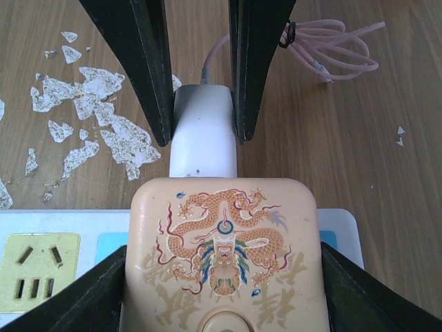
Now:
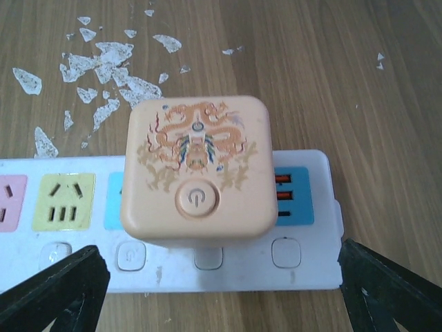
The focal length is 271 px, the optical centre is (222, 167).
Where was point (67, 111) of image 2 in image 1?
[32, 150]
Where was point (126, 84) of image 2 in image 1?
[109, 124]
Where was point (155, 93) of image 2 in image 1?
[144, 140]
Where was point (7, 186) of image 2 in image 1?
out of view
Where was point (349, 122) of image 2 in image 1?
[363, 204]
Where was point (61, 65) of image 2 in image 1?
[33, 88]
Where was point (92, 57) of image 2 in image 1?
[73, 84]
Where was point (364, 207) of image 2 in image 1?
hidden
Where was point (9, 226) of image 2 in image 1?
out of view
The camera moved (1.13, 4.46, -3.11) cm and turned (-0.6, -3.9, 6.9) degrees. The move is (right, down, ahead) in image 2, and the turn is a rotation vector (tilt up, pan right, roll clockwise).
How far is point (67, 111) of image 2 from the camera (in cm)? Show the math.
In image 1: (32, 150)
Lens distortion: small
With the camera's turn undone = (32, 150) rotated by (0.6, 3.9, -6.9) degrees = (57, 169)
Parallax in y = 169 - 111 = 58 px
Pixels from centre = 169 - 167 = 2 px
Depth = (focal length · move down - pixels from centre · move ahead) / parallax = (271 · 4.46 - 2 · (-3.11)) / 58 = (1208.66 - (-6.22)) / 58 = 1214.88 / 58 = 20.9 cm
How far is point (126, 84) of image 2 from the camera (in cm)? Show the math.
In image 1: (109, 124)
Lens distortion: small
With the camera's turn undone = (109, 124) rotated by (0.6, 3.9, -6.9) degrees = (126, 135)
Parallax in y = 135 - 84 = 51 px
Pixels from centre = 135 - 167 = -32 px
Depth = (focal length · move down - pixels from centre · move ahead) / parallax = (271 · 4.46 - (-32) · (-3.11)) / 51 = (1208.66 - 99.52) / 51 = 1109.14 / 51 = 21.7 cm
